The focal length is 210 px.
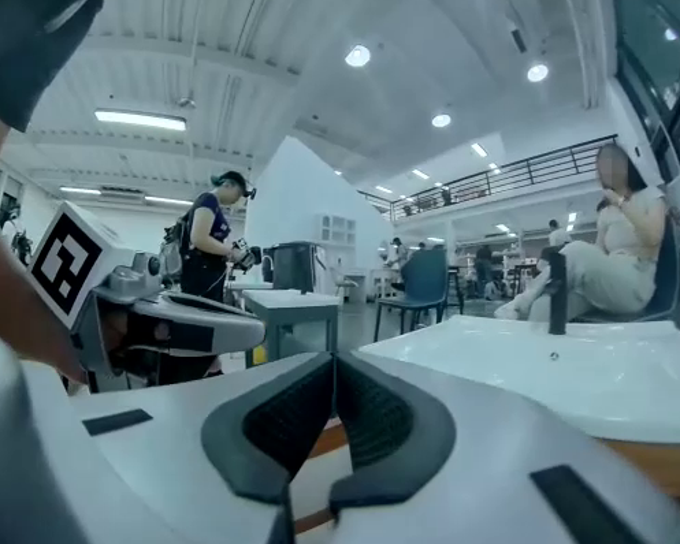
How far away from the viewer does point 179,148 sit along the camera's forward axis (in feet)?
7.635

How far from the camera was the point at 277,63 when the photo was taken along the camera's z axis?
1305mm

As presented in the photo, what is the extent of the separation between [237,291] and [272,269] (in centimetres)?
78.5

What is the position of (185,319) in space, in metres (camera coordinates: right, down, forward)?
(-0.117, 0.039, 0.136)

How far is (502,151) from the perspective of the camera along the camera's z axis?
4.174 m

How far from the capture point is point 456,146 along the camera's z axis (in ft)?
16.579

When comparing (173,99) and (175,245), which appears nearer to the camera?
(175,245)

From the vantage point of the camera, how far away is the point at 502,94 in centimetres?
330.4

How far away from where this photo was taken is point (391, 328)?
7.619 feet

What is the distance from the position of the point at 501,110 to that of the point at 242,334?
6893mm

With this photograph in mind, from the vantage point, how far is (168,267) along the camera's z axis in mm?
995

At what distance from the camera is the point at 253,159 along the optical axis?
9.062ft

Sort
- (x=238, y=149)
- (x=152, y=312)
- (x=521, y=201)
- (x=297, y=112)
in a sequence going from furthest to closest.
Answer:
(x=521, y=201) → (x=238, y=149) → (x=297, y=112) → (x=152, y=312)

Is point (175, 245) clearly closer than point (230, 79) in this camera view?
Yes

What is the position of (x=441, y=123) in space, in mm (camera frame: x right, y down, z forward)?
(2733, -3890, 4361)

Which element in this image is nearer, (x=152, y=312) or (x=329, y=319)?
(x=152, y=312)

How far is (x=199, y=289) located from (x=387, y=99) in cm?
595.0

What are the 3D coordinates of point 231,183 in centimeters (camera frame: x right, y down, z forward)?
(-70.3, -55.9, 117.1)

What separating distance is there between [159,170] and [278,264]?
10.497 feet

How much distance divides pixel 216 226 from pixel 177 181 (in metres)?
4.010

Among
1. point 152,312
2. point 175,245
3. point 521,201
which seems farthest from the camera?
point 521,201

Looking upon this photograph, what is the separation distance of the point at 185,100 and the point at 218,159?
152.8cm

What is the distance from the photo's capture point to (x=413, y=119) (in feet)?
16.051
